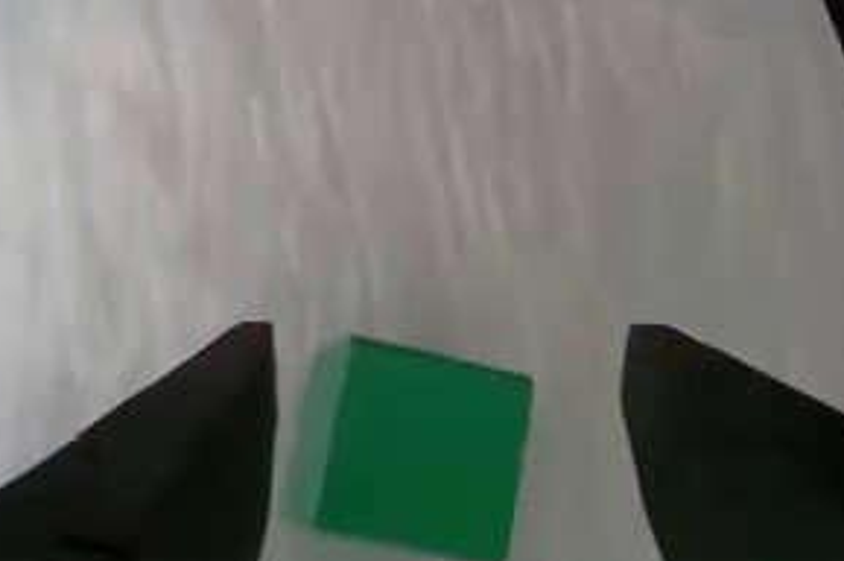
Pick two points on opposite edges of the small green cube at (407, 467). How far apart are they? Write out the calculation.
True size ≈ 2.8 cm
Edges: (392, 544), (431, 353)
Size in pixels = √((431 - 392)² + (544 - 353)²) = 195 px
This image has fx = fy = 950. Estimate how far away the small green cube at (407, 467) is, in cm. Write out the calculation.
Distance = focal length × true size / size in pixels = 950 × 2.8 / 195 = 13.6 cm
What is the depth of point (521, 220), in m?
0.195
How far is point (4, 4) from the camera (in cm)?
17.8
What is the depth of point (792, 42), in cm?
21.7
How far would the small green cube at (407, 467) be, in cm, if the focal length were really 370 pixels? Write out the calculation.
Distance = focal length × true size / size in pixels = 370 × 2.8 / 195 = 5.3 cm
